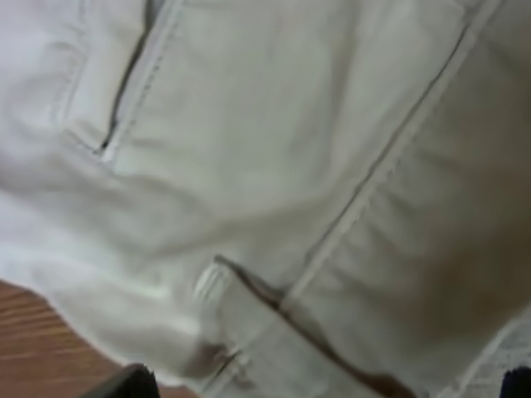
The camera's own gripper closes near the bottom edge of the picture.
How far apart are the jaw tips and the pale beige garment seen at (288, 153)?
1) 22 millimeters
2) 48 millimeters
2

